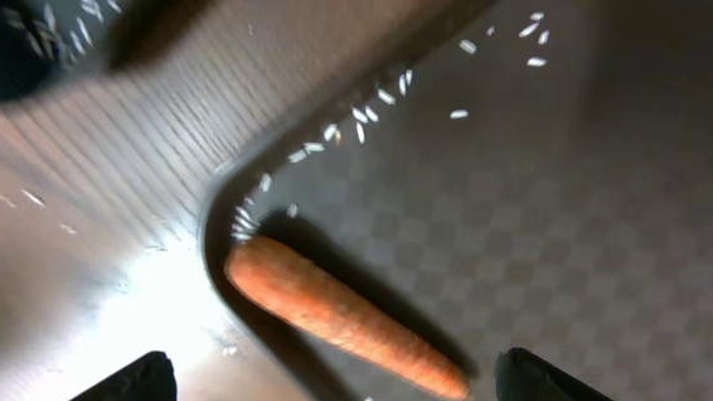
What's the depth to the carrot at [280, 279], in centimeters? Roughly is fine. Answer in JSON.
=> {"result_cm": 17}
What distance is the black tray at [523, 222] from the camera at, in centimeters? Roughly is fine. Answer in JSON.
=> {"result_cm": 17}
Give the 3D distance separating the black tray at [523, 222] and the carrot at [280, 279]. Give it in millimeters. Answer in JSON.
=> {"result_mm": 106}
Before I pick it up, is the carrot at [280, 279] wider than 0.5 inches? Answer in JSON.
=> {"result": true}
